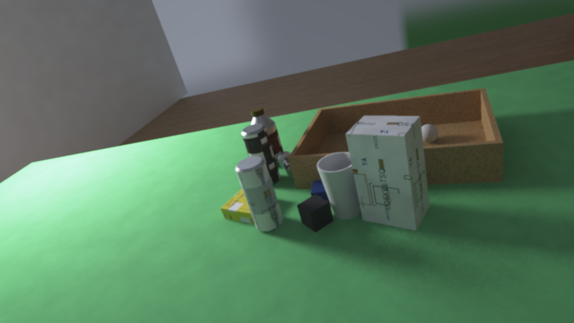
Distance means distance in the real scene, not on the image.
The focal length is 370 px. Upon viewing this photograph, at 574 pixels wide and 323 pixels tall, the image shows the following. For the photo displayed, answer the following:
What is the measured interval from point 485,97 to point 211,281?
2.125 ft

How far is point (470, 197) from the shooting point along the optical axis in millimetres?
622

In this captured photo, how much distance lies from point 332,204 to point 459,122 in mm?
412

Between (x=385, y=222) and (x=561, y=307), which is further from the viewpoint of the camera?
(x=385, y=222)

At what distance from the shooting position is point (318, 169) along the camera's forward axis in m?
0.623

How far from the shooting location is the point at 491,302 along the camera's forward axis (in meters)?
0.446

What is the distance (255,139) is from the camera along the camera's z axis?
2.537 ft

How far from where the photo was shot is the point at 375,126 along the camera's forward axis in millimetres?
563

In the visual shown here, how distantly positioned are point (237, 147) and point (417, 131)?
0.623 meters

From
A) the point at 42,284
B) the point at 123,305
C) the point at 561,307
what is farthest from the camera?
the point at 42,284

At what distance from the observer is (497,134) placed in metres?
0.632

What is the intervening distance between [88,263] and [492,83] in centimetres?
107.1

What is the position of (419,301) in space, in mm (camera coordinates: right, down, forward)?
(168, 177, 472)

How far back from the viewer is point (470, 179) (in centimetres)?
65.3

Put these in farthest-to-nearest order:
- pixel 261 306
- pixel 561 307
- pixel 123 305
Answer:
pixel 123 305 > pixel 261 306 > pixel 561 307

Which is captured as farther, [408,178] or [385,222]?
[385,222]

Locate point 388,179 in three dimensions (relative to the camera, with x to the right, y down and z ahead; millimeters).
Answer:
(154, 28, 566)

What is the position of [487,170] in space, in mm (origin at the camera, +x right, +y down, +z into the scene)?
(341, 16, 635)

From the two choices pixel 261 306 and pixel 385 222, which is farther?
pixel 385 222

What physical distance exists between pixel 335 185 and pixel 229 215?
0.240 m

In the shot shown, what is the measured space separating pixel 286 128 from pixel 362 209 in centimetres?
52.7

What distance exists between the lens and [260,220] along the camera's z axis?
26.27 inches

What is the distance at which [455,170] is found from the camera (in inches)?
25.72
